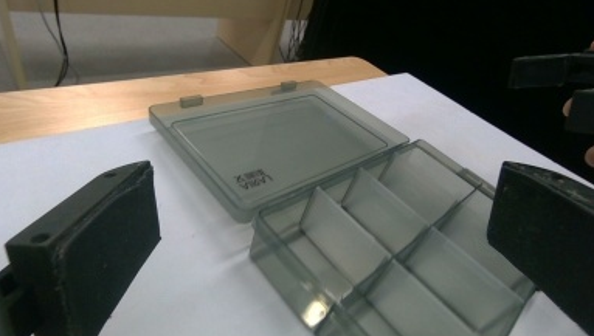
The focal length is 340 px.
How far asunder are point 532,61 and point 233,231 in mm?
269

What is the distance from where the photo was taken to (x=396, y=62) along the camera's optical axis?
3.932ft

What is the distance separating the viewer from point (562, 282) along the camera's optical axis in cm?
7.5

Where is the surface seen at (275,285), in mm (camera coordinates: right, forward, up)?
(-13, 200, -70)

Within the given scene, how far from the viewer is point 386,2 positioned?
1184 mm

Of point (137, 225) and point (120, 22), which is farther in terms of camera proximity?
point (120, 22)

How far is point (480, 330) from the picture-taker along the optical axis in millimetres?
214

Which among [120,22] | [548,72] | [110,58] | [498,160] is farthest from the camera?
[120,22]

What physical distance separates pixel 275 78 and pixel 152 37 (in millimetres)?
1796

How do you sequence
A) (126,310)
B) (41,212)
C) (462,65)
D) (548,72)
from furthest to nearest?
(462,65) → (548,72) → (41,212) → (126,310)

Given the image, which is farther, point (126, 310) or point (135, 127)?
point (135, 127)

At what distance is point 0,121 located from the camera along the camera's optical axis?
10.65 inches

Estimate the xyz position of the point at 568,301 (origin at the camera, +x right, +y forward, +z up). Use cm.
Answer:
(5.9, 7.5, -2.9)

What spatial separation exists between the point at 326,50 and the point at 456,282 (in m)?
1.41

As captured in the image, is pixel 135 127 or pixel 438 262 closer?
pixel 438 262

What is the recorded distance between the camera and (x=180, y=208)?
230 mm

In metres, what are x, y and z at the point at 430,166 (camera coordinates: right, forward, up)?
(0.117, 0.301, 0.001)

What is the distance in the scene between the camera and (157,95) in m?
0.36

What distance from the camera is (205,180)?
0.24 metres

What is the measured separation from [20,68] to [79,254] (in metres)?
1.61

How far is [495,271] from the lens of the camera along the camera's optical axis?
249 mm

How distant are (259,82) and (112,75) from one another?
141.3 centimetres

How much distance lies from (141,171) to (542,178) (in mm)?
96
